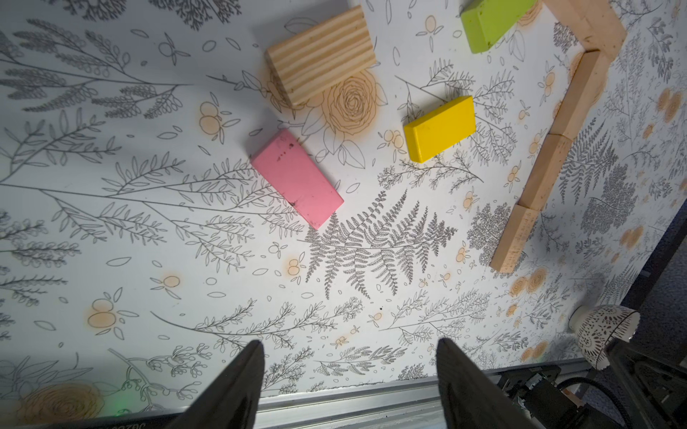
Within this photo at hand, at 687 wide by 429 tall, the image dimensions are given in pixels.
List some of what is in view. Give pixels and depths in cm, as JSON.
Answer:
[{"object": "pale pink rectangular block", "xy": [296, 178], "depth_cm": 15.2}, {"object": "striped-grain tan wooden block", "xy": [321, 54], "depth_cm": 13.6}]

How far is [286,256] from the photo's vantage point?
183 millimetres

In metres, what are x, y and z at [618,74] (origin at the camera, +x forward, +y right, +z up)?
(0.271, 0.306, 0.147)

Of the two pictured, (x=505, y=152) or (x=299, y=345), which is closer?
(x=299, y=345)

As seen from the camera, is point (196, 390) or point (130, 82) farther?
point (196, 390)

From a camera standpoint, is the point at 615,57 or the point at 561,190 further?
the point at 561,190

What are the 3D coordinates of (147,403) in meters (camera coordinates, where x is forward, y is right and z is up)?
(0.177, -0.147, -0.131)

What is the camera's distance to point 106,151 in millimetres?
125

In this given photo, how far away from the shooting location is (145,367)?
0.551 feet

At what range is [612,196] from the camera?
359 mm

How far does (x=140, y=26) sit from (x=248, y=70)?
4.9cm

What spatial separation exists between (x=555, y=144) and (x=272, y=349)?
1.089 feet

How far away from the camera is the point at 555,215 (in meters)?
0.31

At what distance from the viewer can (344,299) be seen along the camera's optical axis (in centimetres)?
21.8

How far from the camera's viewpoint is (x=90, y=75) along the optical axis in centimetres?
11.4

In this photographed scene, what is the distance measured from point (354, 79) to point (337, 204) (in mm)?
80

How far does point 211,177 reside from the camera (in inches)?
5.80

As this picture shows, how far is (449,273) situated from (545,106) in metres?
0.19
